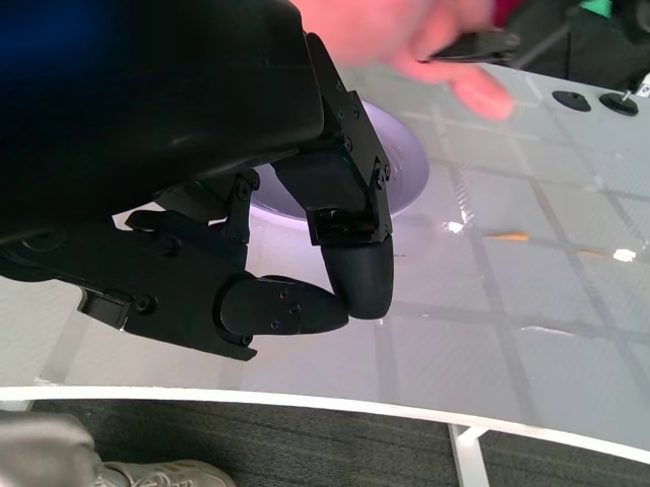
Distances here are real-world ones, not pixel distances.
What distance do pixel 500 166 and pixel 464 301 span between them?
8.05 inches

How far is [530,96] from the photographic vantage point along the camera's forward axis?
577mm

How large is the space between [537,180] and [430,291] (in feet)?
0.739

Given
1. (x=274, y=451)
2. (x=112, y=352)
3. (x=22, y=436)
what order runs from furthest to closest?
1. (x=274, y=451)
2. (x=22, y=436)
3. (x=112, y=352)

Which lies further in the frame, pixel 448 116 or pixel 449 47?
pixel 448 116

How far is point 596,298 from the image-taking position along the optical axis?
12.47 inches

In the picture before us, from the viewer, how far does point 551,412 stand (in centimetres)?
24.0

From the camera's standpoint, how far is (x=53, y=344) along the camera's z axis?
0.688 feet

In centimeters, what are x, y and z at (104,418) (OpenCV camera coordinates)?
(-45.2, 35.0, 79.6)

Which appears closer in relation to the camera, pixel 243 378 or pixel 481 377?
pixel 243 378

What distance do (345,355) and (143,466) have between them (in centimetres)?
63.1

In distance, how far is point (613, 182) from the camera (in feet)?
1.489

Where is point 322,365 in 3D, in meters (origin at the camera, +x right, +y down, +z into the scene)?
(-0.005, 0.071, 0.232)

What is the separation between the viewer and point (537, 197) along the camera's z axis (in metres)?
0.401

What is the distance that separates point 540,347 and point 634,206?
262 millimetres

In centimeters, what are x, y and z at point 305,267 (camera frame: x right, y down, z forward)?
(-1.7, 1.6, 27.9)

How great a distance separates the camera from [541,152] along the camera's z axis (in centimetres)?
46.8

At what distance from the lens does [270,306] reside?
0.112 metres

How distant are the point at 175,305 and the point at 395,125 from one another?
1.012 ft

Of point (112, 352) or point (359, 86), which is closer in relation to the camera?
point (112, 352)

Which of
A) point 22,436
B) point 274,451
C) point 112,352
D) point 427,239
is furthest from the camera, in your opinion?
point 274,451

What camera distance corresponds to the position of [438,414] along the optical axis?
9.00 inches

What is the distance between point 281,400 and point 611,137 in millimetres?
564
